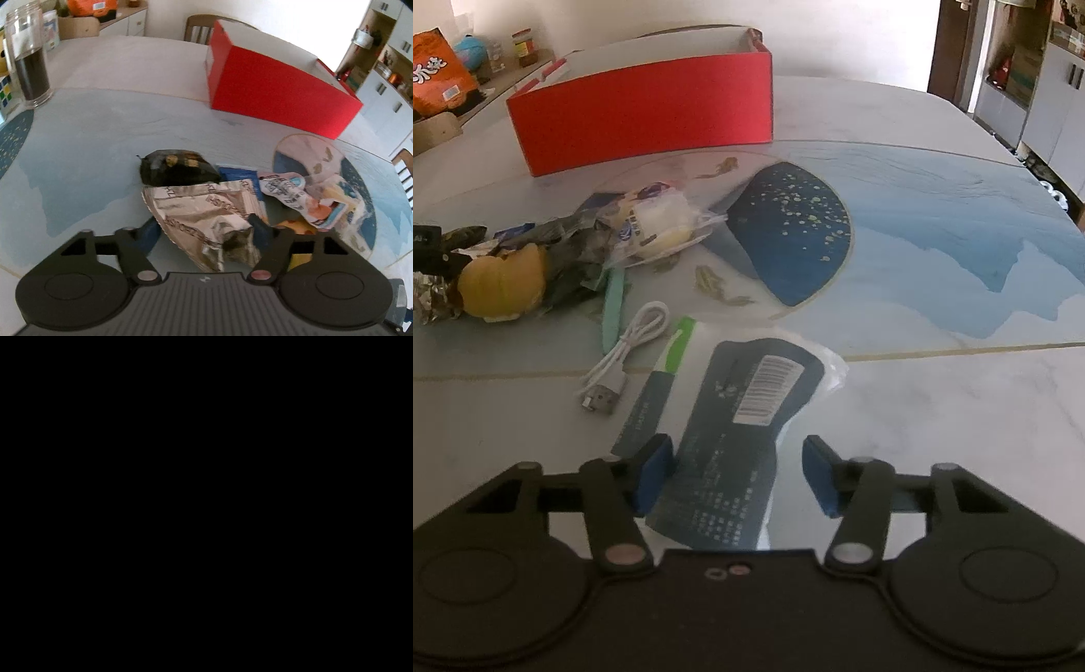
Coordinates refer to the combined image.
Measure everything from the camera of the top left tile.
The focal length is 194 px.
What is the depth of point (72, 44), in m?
0.37
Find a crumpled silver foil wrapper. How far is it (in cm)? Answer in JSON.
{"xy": [206, 207], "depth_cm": 14.2}
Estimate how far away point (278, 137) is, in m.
0.29
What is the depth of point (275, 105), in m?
0.28
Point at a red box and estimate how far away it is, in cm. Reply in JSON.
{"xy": [278, 102], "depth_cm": 27.4}
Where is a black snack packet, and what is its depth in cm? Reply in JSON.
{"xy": [175, 170], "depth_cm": 17.1}
